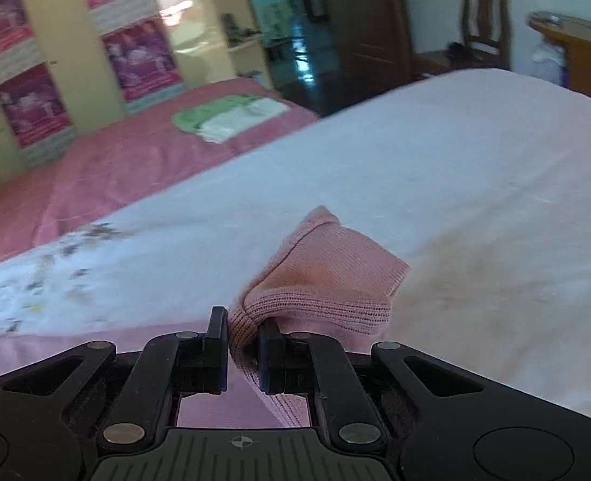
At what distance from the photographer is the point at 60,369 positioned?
2.88 inches

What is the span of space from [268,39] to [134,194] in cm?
293.5

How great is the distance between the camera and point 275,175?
460 mm

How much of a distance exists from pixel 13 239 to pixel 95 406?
1.450m

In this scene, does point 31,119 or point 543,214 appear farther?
point 31,119

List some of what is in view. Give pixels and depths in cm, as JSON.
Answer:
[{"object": "pink cover", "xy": [135, 165], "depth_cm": 123.1}, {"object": "white bedspread", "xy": [511, 182], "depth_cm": 35.0}]

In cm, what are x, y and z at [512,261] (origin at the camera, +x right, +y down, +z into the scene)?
(17.1, 1.8, 28.2)

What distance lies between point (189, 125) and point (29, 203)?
75.2 cm

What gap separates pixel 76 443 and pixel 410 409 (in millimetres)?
58

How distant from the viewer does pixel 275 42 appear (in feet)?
11.616

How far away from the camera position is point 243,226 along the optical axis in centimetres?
40.0

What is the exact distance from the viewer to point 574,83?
121.2cm

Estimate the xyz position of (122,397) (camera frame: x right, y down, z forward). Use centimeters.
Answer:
(-3.1, 2.9, 6.5)

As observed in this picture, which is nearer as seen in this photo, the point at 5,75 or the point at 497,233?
the point at 497,233

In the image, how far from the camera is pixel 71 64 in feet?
6.354

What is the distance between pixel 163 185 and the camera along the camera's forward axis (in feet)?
3.486

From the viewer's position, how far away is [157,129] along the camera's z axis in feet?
4.871

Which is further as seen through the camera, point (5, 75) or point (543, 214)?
point (5, 75)
